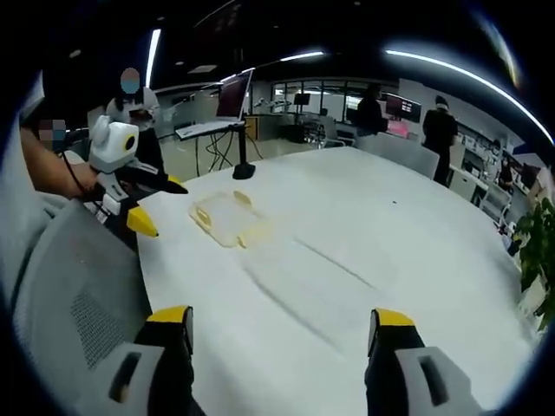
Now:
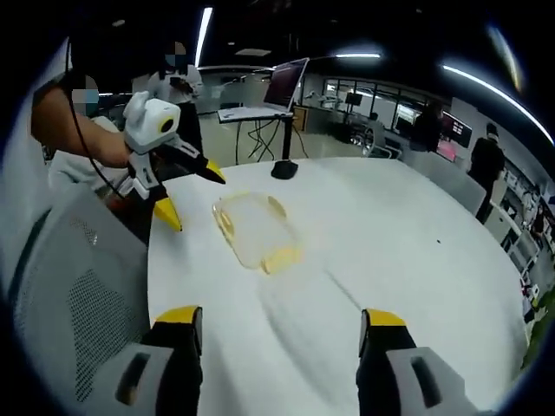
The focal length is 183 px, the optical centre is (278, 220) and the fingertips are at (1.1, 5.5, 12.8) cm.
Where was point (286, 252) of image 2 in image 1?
[257, 230]
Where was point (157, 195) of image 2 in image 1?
[128, 205]
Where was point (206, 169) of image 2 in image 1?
[168, 182]
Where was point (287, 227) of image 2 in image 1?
[254, 212]
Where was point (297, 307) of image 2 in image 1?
[276, 268]
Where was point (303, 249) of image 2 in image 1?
[272, 226]
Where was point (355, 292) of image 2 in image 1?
[330, 253]
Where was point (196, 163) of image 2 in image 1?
[158, 178]
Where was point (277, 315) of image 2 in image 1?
[261, 277]
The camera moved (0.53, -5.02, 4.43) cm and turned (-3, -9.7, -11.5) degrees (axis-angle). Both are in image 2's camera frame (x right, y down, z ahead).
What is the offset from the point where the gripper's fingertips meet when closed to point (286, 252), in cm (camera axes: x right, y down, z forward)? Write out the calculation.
Match in image 1: (257, 230)
Lens distortion: small
Without the rotation = (257, 230) rotated by (3, 9.7, 11.5) degrees = (287, 219)
Parallax in y = 219 - 252 = -33 px
Pixels from centre = 219 - 220 = -1 px
Depth = (focal length * move down - pixels from centre * move ahead) / parallax = (183 * (-5.02) - (-1) * 4.43) / (-33) = (-918.66 - (-4.43)) / (-33) = -914.23 / (-33) = 27.7 cm
Right of the camera ~ 1.2 cm
Down from the camera ~ 5.0 cm
From the fingertips = (right, down, depth) - fingertips = (1.2, 5.0, 27.7) - (1.1, 5.5, 12.8) = (0.1, -0.5, 14.9) cm
Between the fingers? no
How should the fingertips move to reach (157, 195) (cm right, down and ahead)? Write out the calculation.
Match in image 1: (128, 205)
Lens distortion: too large to triangulate
Estimated depth ~ 20.5 cm
Right of the camera ~ -16.3 cm
Down from the camera ~ -3.3 cm
From the fingertips = (right, down, depth) - fingertips = (-16.3, -3.3, 20.5) - (1.1, 5.5, 12.8) = (-17.4, -8.8, 7.7) cm
Between the fingers? no
